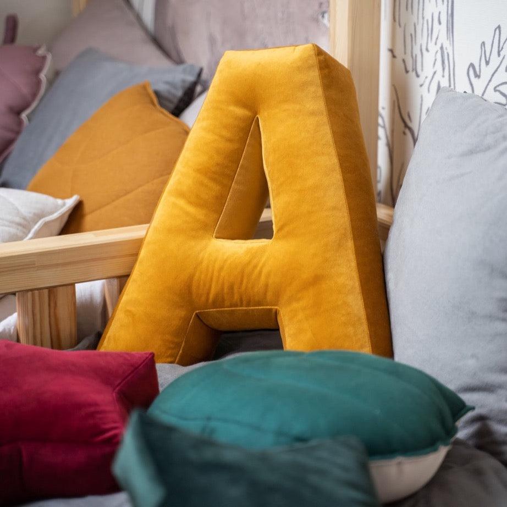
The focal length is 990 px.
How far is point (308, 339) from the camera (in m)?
1.396
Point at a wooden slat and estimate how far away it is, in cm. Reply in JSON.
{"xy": [48, 317], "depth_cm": 151.9}
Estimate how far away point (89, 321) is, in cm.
161.1
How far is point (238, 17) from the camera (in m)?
2.045
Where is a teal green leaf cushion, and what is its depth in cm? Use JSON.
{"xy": [322, 409], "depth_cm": 105.6}
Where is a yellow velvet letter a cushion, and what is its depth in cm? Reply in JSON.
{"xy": [229, 205], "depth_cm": 147.8}
